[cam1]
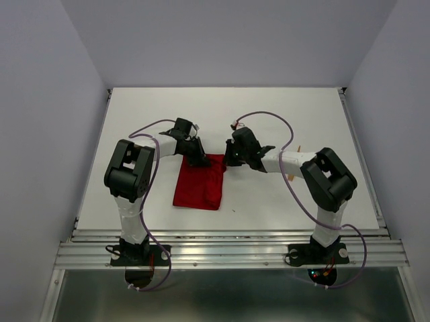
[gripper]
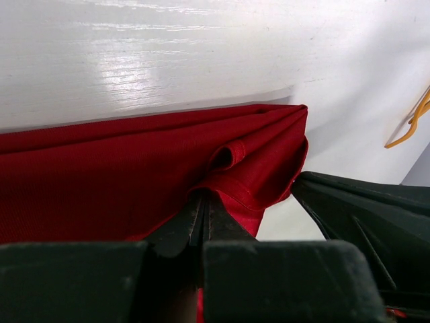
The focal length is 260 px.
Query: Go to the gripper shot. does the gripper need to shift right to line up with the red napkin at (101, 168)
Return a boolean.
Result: False
